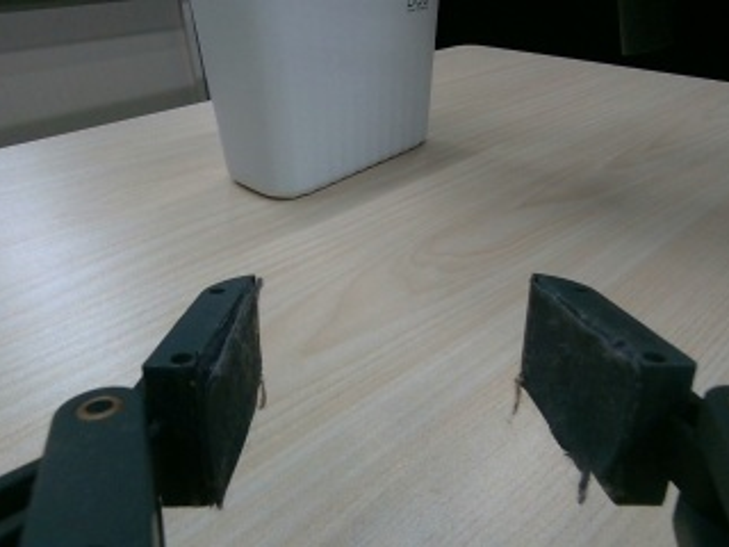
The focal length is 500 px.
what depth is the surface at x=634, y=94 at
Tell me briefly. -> Estimated at 17.9 inches.
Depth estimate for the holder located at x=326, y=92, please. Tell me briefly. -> Maybe 10.5 inches.
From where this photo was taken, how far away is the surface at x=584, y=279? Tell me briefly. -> About 8.7 inches from the camera.
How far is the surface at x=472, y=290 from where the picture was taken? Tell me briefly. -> Approximately 8.5 inches.
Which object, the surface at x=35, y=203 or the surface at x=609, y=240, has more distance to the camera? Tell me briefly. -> The surface at x=35, y=203, I'd say.
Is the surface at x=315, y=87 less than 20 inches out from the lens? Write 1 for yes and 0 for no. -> 1
